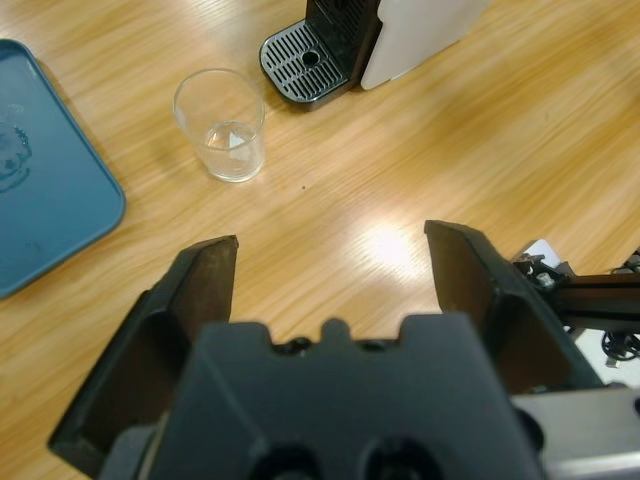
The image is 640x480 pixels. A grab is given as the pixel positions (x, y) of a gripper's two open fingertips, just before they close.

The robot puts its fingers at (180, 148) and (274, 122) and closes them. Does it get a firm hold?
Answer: Yes

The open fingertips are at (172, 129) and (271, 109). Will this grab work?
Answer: Yes

